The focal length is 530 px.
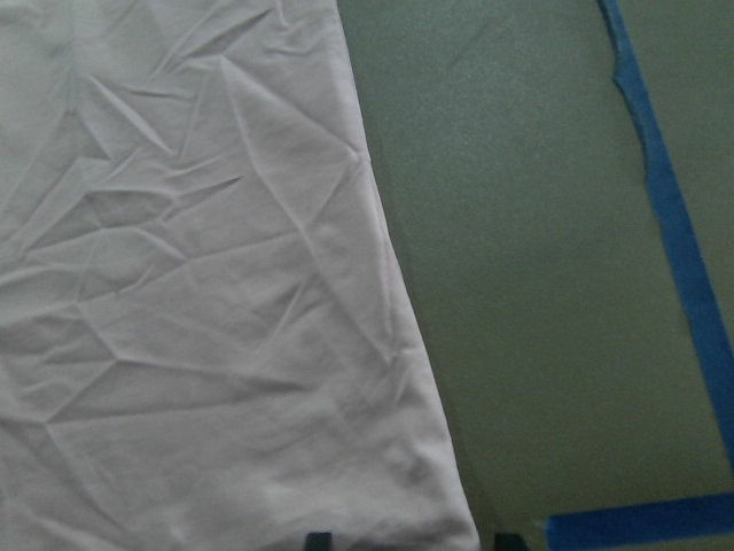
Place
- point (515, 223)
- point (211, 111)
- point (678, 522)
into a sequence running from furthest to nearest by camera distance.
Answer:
point (211, 111) → point (515, 223) → point (678, 522)

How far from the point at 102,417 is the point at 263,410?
0.057m

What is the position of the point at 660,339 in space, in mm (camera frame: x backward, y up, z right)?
(-161, -20, 89)

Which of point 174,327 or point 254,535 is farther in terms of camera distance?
point 174,327

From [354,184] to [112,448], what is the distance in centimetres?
12.1

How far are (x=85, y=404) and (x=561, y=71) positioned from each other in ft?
0.672

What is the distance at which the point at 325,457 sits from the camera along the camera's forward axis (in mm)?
165

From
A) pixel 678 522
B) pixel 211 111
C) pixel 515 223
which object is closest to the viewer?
pixel 678 522

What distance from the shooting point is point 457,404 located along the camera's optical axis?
16.5 cm

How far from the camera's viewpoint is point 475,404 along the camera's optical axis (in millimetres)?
164

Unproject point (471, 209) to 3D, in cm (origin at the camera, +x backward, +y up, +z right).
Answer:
(-18.2, 2.2, 3.5)

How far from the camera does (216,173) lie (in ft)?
0.655

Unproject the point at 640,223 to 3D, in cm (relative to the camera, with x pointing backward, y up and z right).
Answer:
(-17.2, 1.6, 8.8)

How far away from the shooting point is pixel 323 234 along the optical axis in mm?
186

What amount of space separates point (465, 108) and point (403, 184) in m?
0.037

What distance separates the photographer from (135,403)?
7.07 inches

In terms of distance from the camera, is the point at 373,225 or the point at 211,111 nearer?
the point at 373,225

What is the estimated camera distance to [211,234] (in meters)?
0.193

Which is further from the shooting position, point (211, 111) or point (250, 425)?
point (211, 111)

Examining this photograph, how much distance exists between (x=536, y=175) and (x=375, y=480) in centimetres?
11.3

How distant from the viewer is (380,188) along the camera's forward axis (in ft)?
0.620

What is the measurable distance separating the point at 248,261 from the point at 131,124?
7.9 cm

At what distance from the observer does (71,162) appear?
21.1 cm
